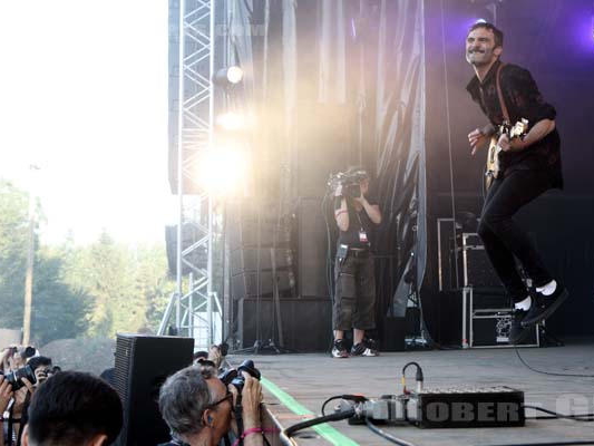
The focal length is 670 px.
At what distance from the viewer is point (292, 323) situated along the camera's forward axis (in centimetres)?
798

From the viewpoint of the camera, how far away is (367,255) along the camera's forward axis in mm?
6842

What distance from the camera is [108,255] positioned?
5266 cm

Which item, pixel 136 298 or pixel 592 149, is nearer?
pixel 592 149

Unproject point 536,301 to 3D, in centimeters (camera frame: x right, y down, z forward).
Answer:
(139, 46, 387)

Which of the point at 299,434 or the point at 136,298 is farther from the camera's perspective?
the point at 136,298

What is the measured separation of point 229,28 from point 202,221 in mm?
5431

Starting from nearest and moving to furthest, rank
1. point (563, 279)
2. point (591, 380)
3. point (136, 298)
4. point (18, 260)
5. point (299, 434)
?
point (299, 434), point (591, 380), point (563, 279), point (18, 260), point (136, 298)

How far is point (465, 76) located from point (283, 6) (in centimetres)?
376

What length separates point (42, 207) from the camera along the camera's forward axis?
147 ft

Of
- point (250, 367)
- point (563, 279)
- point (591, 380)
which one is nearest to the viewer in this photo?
point (250, 367)

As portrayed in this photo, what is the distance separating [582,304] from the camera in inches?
492

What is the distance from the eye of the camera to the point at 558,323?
1223 centimetres

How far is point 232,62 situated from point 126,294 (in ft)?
136

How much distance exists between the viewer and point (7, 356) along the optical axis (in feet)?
18.7

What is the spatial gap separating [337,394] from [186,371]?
2.64ft

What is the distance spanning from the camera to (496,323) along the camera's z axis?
8.20 m

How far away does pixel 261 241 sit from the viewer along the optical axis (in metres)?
8.96

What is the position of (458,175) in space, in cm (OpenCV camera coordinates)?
(213, -63, 884)

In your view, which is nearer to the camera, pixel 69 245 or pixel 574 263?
pixel 574 263

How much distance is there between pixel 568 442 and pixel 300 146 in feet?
22.5

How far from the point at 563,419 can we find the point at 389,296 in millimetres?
6208

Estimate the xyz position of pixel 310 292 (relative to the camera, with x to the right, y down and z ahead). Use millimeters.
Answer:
(165, 856, 8272)
